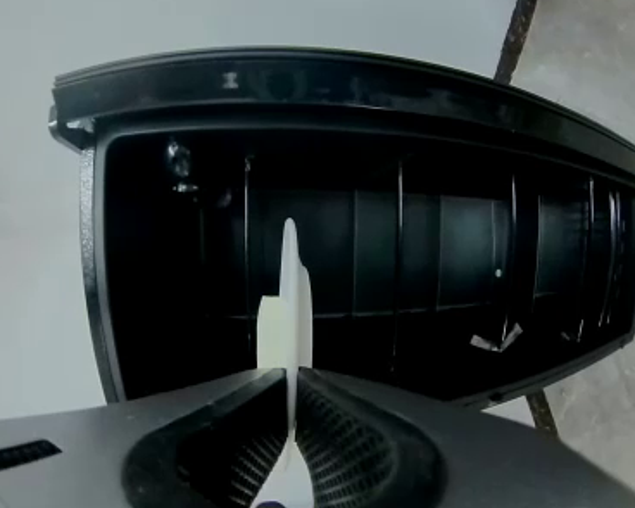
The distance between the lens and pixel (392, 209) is 60.8 cm.
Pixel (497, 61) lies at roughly 73.5 cm from the camera.
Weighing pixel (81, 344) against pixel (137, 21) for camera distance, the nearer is pixel (137, 21).
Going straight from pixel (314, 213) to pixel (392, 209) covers 18.7 cm.
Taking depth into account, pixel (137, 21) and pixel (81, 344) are 103.7 cm apart.
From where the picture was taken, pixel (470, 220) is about 64.4 cm away.
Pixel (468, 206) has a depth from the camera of 63.9 cm.
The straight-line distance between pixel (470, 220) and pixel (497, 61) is 68.8 cm.
